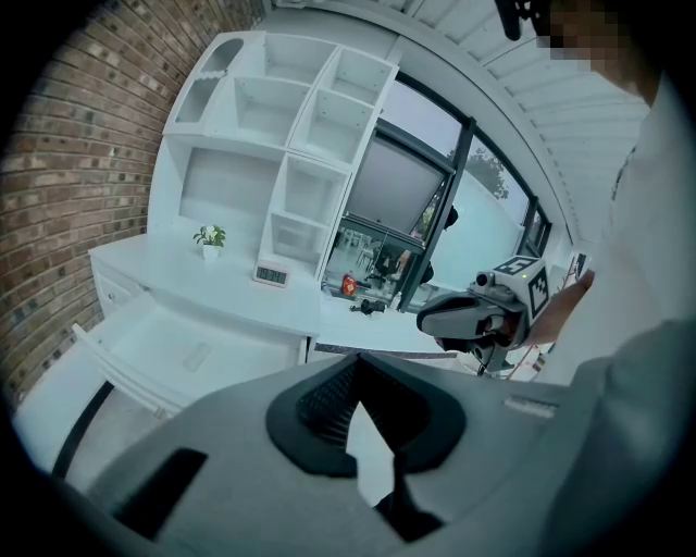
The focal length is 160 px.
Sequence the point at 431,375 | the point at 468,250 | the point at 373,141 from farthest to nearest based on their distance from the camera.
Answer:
the point at 468,250 > the point at 373,141 > the point at 431,375

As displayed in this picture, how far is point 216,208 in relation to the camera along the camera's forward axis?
795mm

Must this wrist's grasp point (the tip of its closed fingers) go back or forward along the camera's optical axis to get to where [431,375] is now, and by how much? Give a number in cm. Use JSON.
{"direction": "back", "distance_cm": 3.9}

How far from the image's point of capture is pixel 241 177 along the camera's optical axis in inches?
30.06

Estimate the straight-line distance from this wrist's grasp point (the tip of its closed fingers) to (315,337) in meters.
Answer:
0.388

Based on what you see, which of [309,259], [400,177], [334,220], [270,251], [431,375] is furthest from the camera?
[400,177]

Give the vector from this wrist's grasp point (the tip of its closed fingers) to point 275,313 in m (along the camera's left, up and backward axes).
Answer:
(0.226, -0.053, -0.336)

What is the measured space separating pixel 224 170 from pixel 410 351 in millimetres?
1754

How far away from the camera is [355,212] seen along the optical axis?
55.02 inches

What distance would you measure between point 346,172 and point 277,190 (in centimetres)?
29.3

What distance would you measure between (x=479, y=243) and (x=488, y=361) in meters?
2.033

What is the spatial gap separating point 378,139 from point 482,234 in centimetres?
154.5

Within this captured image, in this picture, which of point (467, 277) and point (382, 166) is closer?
point (382, 166)

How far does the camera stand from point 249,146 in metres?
0.542

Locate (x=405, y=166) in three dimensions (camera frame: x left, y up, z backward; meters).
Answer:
(-0.484, 0.989, -1.272)

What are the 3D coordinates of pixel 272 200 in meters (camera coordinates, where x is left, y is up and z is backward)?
(0.322, 0.314, -0.600)

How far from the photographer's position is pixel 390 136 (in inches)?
41.64

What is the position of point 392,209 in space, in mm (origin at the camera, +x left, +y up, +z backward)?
(-382, 632, -1442)

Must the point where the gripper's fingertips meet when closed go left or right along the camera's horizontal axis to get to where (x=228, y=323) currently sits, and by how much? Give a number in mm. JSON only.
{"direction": "left", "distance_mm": 382}

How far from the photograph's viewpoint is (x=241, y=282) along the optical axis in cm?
51.8

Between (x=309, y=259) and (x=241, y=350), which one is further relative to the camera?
(x=309, y=259)

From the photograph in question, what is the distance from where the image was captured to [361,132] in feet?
2.122

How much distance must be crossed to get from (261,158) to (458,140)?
1.791 metres

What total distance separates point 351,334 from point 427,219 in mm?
1288

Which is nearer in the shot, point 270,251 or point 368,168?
point 270,251

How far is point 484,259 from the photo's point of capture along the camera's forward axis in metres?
1.747

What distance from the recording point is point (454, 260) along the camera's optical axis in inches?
64.92
